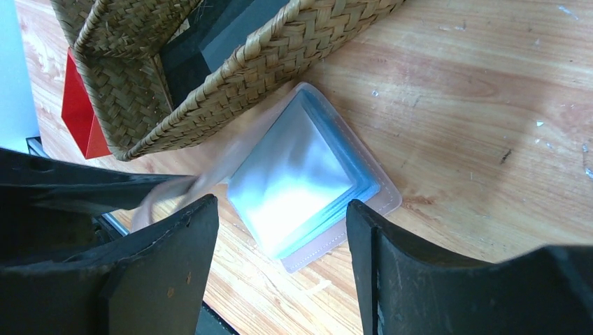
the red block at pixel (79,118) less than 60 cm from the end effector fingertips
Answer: yes
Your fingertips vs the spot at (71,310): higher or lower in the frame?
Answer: The fingertips are higher in the frame.
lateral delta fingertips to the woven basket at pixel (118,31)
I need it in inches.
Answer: Roughly 4.5 in to the left for the woven basket at pixel (118,31).
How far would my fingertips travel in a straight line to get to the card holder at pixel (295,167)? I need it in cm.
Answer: Close to 3.6 cm.
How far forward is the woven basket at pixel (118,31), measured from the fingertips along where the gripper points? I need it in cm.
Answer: 11.8 cm along the approach axis.
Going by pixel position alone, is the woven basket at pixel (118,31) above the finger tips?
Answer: Yes.
